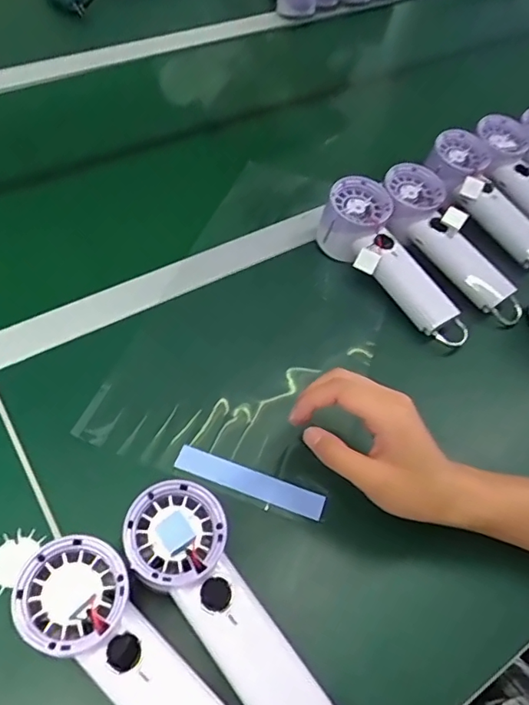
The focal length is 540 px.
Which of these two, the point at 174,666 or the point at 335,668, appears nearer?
the point at 174,666

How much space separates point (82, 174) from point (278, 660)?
21.08 inches

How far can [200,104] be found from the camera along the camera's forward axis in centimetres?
130.6

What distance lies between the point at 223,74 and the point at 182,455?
1043 mm

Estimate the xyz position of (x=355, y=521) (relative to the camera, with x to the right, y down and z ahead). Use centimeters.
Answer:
(7.2, 13.3, 42.6)

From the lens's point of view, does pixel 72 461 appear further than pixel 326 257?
No

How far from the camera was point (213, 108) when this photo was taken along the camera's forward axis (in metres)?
1.306

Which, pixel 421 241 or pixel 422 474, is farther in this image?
pixel 421 241

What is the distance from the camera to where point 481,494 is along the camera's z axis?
0.366 meters

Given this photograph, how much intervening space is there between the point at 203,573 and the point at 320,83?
3.515 ft

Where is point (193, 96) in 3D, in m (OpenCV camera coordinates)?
(-0.168, -0.604, 1.283)

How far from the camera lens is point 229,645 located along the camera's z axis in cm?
32.6

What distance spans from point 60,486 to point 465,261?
0.433m

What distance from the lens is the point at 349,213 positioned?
53.1cm

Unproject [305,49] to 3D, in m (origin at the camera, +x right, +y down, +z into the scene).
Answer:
(0.077, -0.572, 1.029)

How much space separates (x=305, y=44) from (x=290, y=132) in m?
0.303

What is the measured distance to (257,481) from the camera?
1.370 feet

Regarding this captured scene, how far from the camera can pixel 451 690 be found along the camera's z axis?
0.352m

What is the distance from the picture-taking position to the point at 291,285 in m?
0.534

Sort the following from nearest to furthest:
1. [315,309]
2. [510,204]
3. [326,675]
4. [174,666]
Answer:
[174,666], [326,675], [315,309], [510,204]

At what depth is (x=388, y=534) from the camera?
418mm

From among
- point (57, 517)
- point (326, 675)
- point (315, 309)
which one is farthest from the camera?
point (315, 309)

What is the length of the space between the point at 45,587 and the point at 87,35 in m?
0.896
